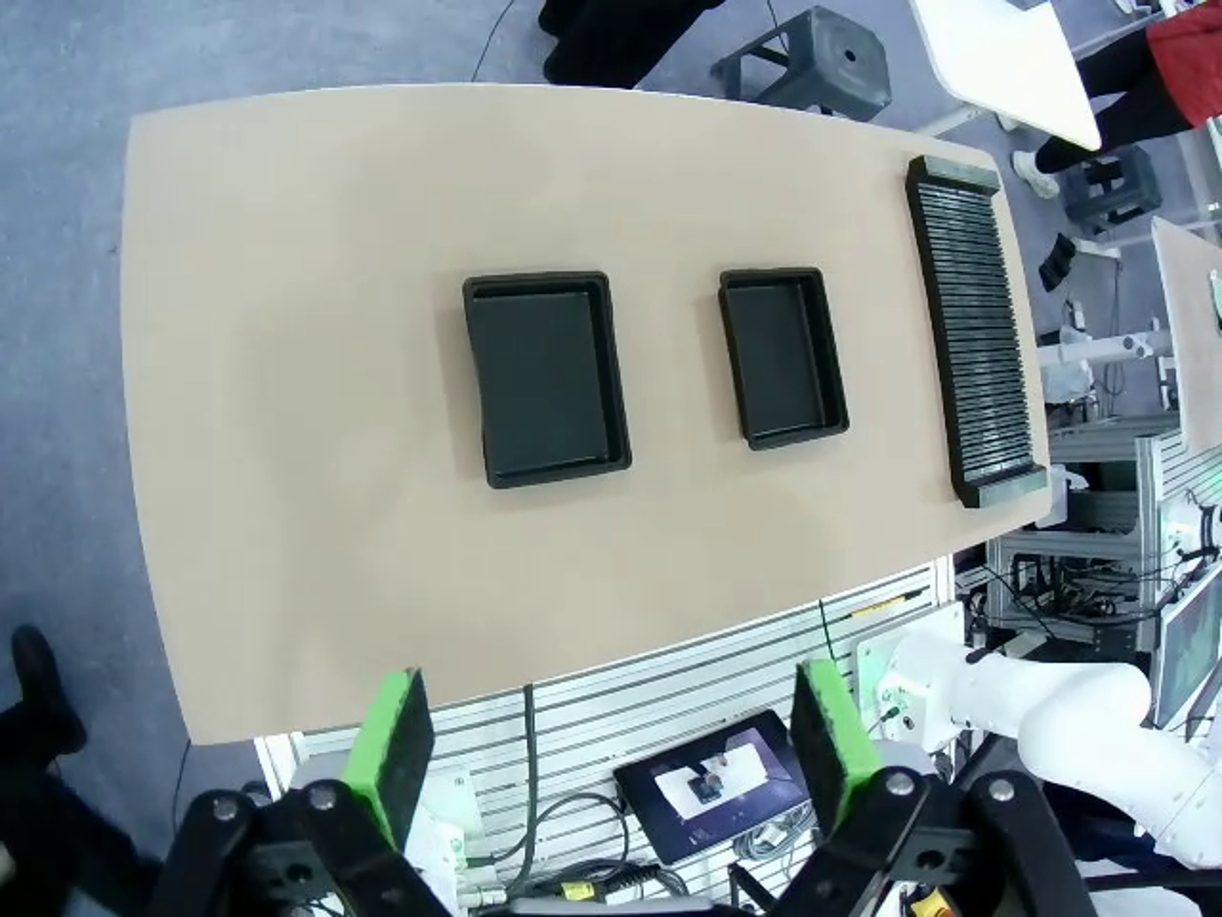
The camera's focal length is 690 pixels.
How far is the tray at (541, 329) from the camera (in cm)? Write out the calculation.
True size ≈ 13.2 cm
Edges: (478, 384), (618, 366)
Size in the image = sqrt((618 - 478)^2 + (384 - 366)^2) = 141 px
Depth = focal length * true size / size in the image = 690 * 13.2 / 141 = 64.6 cm
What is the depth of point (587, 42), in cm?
135.8
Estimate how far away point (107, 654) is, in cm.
116.5
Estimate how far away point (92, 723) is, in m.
1.14
